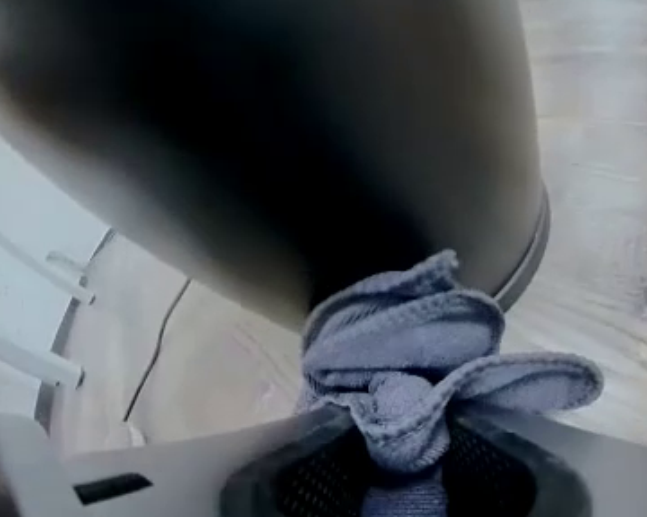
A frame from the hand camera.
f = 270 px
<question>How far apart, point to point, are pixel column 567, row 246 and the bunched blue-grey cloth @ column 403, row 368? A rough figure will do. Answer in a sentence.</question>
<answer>It comes to 12 centimetres.</answer>
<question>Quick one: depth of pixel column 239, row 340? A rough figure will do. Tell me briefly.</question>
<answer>Approximately 26 centimetres.</answer>
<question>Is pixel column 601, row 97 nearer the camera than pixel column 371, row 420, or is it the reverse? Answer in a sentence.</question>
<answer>Pixel column 371, row 420 is closer to the camera.</answer>
